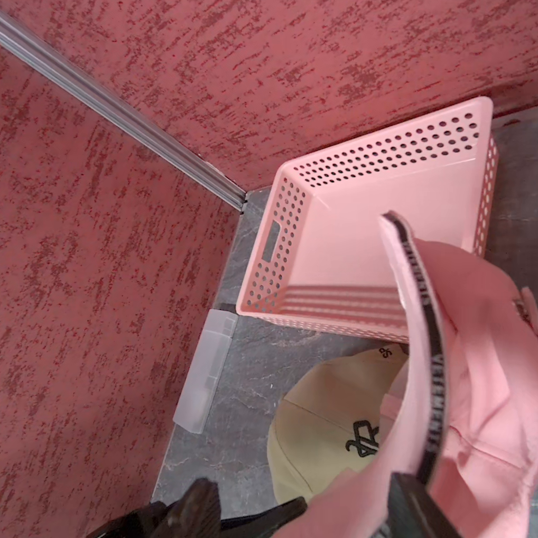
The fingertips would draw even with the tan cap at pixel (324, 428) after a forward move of 8.2in.
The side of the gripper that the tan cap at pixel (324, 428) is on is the right.
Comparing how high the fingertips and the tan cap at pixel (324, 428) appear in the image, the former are lower.
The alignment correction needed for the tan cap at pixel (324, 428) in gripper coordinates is 1.0in to the right and 7.5in down.
